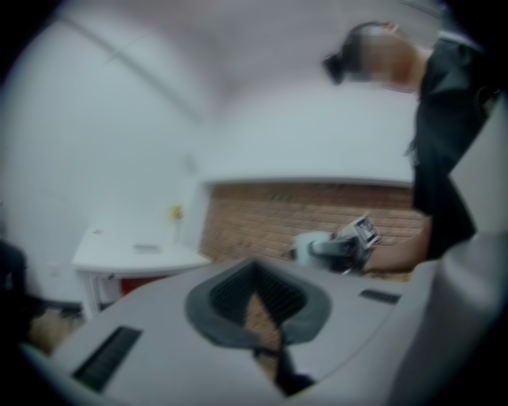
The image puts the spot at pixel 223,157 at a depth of 110.8 cm.
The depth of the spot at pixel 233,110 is 131.3 cm.
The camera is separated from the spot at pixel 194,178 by 115.5 cm.
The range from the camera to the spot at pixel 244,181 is 100.7 cm.
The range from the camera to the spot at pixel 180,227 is 101.4 cm.
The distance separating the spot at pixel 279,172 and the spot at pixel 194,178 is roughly 86.3 cm.
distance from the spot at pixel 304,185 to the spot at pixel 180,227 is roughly 113.1 cm
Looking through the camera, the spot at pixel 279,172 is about 79.9 cm away.
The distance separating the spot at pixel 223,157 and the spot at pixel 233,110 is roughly 77.5 cm.
